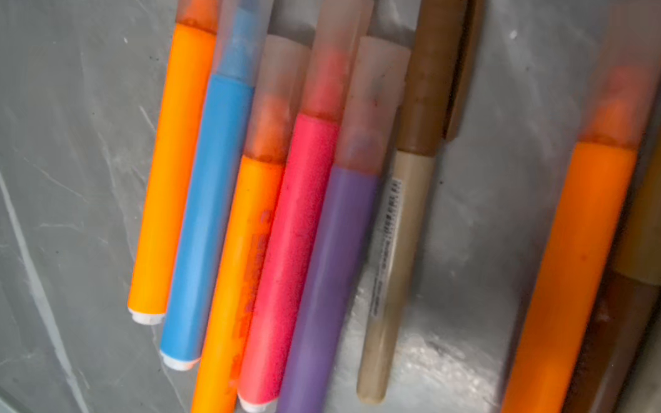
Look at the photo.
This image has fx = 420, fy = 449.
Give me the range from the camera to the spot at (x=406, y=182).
12.7 cm.
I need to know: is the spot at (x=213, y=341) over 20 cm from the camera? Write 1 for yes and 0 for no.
0
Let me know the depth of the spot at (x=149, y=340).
16.7 cm.
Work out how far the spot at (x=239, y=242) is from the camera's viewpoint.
13.9 cm.
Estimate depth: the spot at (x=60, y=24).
15.7 cm.
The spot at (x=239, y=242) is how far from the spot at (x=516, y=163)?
8.9 cm.
